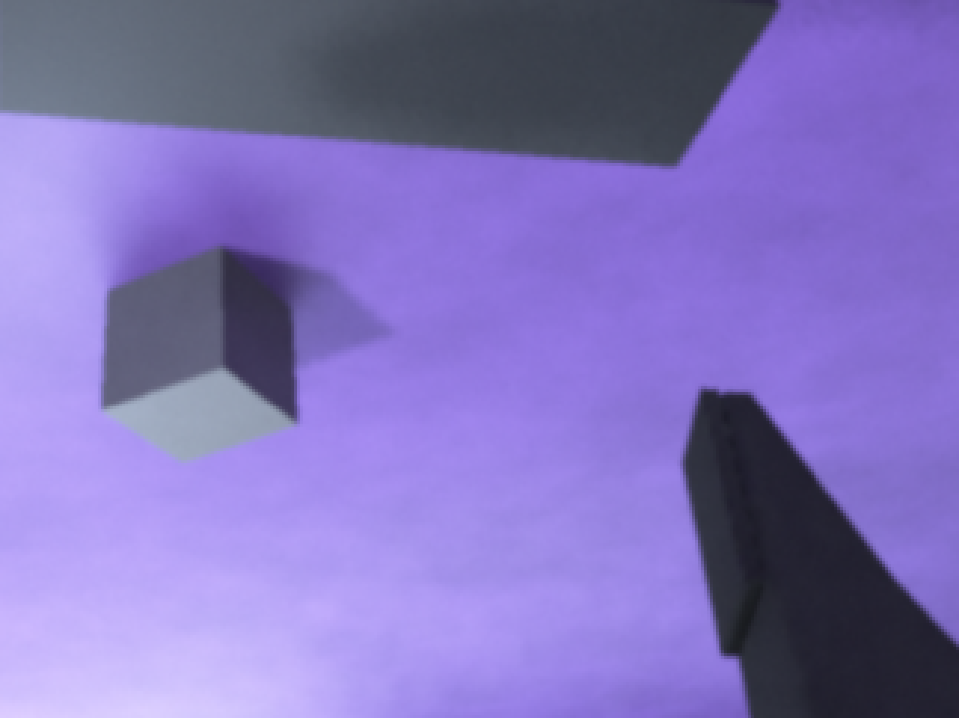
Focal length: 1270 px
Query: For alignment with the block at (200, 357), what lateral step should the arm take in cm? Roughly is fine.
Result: Left: 4 cm.
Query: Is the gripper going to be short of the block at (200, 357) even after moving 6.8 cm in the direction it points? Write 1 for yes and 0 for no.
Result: 1
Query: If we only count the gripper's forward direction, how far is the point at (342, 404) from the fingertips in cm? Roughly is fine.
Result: 18 cm.
